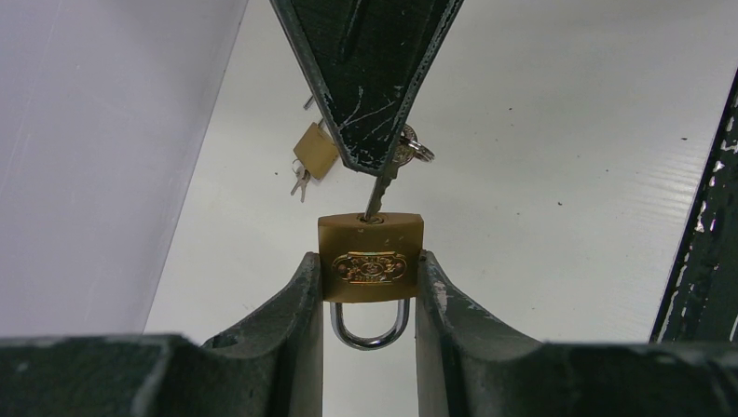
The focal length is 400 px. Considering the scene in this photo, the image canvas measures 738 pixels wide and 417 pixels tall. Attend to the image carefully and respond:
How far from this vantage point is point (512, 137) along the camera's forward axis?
401 mm

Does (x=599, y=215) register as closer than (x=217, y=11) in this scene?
Yes

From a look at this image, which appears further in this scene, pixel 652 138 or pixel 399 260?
pixel 652 138

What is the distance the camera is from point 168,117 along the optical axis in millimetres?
703

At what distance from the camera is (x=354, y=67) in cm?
11.1

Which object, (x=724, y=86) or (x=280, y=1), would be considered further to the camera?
(x=724, y=86)

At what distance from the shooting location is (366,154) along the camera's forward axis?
0.123 m

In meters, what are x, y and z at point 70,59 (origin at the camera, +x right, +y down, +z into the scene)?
(-0.430, -0.215, 0.584)

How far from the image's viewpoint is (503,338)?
72 mm

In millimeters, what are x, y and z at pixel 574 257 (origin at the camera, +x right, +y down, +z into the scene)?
(182, 43, 351)

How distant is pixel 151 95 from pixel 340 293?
2.210 ft

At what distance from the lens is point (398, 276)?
14.3 centimetres

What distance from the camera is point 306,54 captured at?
109 mm

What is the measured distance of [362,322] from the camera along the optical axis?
0.467 meters

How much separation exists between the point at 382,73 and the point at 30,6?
663 millimetres

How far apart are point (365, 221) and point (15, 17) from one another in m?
0.654

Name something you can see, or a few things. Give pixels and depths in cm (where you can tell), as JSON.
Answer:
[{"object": "steel shackle", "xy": [370, 344]}, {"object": "brass padlock", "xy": [370, 257], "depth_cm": 14.0}, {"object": "silver key", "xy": [379, 189]}]

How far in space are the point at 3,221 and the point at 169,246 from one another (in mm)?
228
